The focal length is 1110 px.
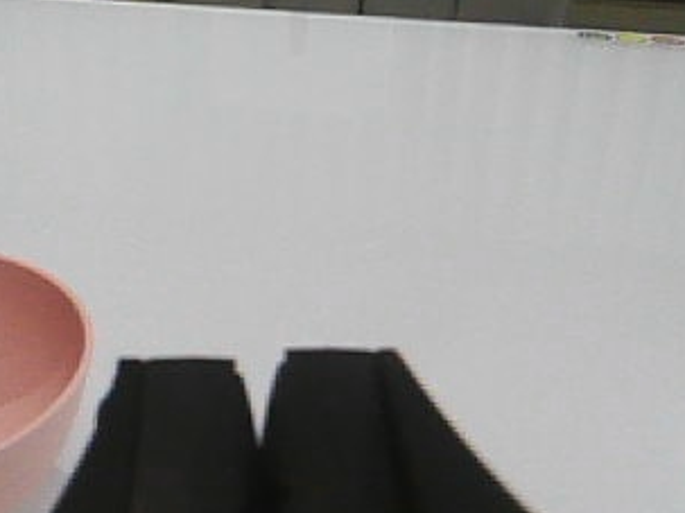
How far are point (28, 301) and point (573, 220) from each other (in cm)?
31.2

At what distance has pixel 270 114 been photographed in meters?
0.703

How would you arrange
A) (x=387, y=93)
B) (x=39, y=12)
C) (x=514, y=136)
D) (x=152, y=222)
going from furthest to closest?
(x=39, y=12) → (x=387, y=93) → (x=514, y=136) → (x=152, y=222)

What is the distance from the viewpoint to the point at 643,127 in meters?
0.730

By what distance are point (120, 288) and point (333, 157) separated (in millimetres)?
192

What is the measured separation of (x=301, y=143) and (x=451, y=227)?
0.413ft

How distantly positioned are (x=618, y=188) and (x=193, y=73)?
295mm

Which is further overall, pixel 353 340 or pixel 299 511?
pixel 353 340

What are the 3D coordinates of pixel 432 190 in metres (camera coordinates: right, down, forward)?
(0.050, -0.036, 0.621)

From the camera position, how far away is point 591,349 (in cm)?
49.8

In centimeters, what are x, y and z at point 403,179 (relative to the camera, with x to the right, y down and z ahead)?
(3.4, -4.3, 63.3)

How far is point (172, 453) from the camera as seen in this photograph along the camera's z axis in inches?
3.70

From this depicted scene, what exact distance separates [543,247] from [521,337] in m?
0.089

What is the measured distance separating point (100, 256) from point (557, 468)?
23.0cm

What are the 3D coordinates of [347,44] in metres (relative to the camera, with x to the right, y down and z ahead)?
(0.004, -0.161, 0.838)

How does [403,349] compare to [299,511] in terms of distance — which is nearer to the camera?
[299,511]

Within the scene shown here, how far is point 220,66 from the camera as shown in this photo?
77.8cm

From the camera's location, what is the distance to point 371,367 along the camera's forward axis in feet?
0.362

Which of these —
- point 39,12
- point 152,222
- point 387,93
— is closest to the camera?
point 152,222

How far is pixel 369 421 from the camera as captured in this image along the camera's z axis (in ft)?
0.328

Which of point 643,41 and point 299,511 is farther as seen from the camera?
point 643,41

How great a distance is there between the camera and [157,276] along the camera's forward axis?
516 mm

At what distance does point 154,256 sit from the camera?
532mm
